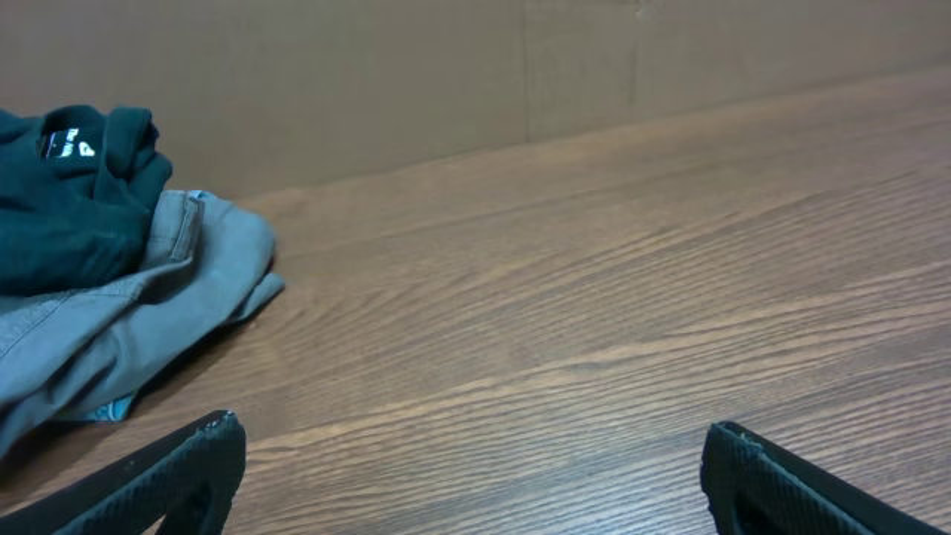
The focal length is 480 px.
- How far to the side of the end effector does the grey garment at (x=91, y=341) lie?
- 9.0 inches left
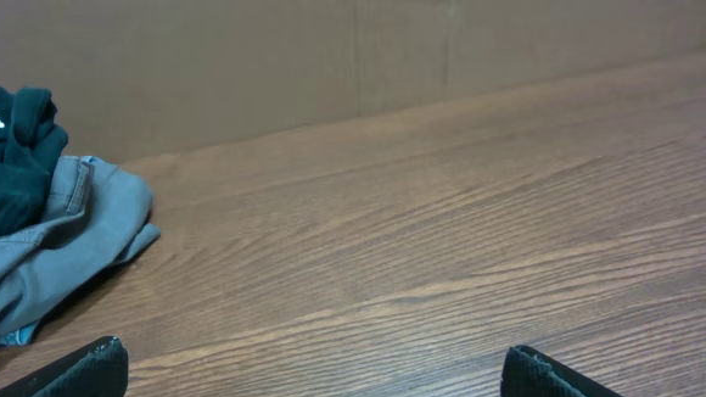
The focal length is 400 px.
- How far to the side of the end effector does the grey garment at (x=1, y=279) lie?
- 9.0 inches left
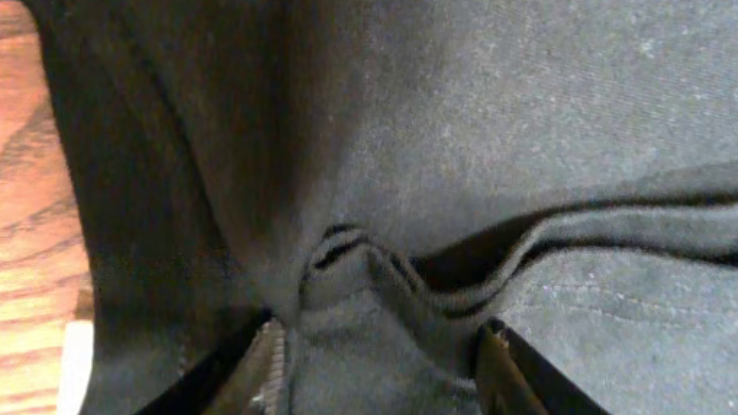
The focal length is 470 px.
- How far to the side of the end effector does the grey garment at (x=450, y=77) lie?
- 0.5 inches right
